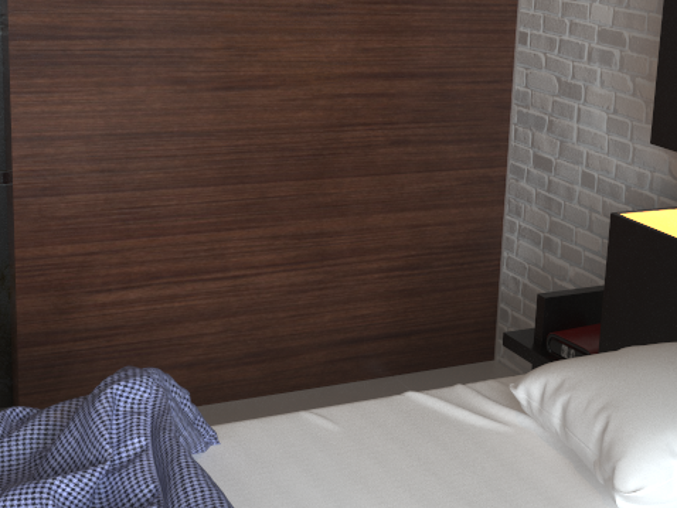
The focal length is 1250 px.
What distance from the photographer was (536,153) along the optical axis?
12.5ft

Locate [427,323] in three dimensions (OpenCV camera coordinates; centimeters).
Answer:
(28, 22, 402)

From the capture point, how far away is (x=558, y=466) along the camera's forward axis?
242 cm

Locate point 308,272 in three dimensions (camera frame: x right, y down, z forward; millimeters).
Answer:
(-88, 54, 3794)

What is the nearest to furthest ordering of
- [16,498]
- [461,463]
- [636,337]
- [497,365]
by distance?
[16,498] → [461,463] → [636,337] → [497,365]

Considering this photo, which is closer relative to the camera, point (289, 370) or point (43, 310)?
point (43, 310)

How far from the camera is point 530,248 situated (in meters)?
3.90

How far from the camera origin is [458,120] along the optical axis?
3862 millimetres

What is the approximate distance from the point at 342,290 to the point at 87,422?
1829 mm

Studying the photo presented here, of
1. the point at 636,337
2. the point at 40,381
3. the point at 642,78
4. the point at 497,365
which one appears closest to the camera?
the point at 636,337

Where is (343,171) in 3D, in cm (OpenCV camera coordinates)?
(2, -25, 375)

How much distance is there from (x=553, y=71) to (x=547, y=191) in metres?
0.37

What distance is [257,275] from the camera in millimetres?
3726

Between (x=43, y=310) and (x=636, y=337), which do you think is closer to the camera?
(x=636, y=337)

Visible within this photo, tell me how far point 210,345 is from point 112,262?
396 mm

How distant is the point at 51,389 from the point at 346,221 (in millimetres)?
958

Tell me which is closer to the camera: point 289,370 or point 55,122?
point 55,122

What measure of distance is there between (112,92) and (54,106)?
0.15m

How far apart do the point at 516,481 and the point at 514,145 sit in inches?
69.7

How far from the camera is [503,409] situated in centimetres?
265

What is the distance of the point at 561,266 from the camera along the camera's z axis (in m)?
3.75

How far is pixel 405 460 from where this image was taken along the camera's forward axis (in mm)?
2437

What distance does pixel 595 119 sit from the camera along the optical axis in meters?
3.52
